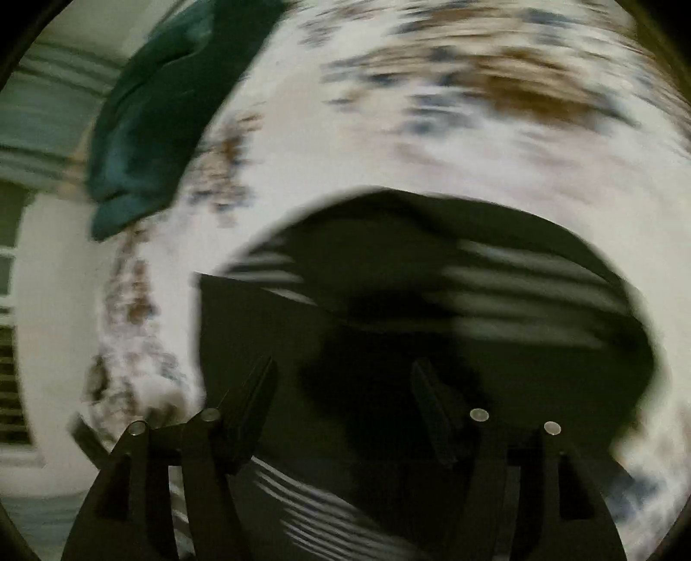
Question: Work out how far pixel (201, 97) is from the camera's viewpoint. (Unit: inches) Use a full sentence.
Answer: Along the camera's viewing axis, pixel (201, 97) is 14.0 inches out.

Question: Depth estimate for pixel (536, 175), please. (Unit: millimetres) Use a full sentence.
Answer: The distance between the lens and pixel (536, 175) is 126 millimetres.

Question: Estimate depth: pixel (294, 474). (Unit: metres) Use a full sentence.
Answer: The depth of pixel (294, 474) is 0.190 metres.

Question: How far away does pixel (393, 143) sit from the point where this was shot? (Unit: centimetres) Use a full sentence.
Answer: The camera is separated from pixel (393, 143) by 18.0 centimetres.

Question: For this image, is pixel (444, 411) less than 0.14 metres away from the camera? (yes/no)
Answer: yes

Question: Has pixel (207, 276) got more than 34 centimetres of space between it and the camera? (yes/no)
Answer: no

